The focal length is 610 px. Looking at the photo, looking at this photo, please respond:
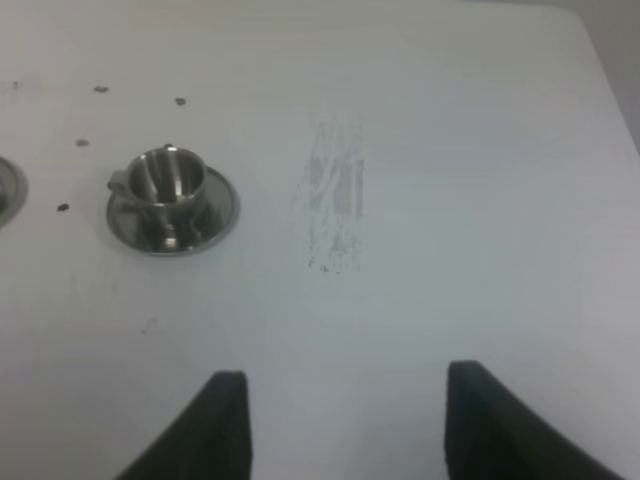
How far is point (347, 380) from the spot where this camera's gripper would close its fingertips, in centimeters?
28.9

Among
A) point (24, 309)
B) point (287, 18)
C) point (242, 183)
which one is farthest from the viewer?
point (287, 18)

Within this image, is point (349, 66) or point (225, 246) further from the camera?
point (349, 66)

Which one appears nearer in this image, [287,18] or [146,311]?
[146,311]

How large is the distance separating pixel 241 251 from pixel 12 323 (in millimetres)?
162

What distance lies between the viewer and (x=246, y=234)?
472mm

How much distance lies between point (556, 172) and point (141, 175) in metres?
0.35

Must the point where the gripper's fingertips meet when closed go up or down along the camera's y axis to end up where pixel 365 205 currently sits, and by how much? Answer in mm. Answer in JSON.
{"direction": "up", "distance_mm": 59}

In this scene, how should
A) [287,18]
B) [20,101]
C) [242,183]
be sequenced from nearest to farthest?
1. [242,183]
2. [20,101]
3. [287,18]

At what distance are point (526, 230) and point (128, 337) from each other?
0.31 m

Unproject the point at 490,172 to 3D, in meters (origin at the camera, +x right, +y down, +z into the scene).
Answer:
(0.146, -0.059, 0.531)

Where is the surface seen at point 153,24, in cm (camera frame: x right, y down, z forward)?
(-17.4, -22.3, 63.4)

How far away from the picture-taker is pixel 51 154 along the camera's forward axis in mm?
512

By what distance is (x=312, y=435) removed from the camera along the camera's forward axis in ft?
1.24

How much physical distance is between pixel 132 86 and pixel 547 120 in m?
0.39

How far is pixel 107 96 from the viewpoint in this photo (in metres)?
0.56

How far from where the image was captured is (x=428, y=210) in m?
0.50

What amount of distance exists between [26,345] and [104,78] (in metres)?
0.28

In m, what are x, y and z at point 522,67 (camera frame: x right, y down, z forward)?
(0.205, -0.177, 0.628)

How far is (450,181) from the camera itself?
1.709 ft

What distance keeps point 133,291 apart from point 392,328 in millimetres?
185

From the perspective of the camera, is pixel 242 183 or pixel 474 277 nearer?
pixel 474 277

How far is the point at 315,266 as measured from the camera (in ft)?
1.50

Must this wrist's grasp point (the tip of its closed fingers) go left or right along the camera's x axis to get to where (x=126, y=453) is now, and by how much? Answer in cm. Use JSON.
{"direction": "left", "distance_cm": 3.5}

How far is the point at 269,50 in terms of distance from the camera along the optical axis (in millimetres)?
619

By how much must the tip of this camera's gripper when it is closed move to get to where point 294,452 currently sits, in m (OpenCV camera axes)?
(-0.019, 0.098, 0.250)

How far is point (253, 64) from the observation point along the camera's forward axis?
60.4 centimetres
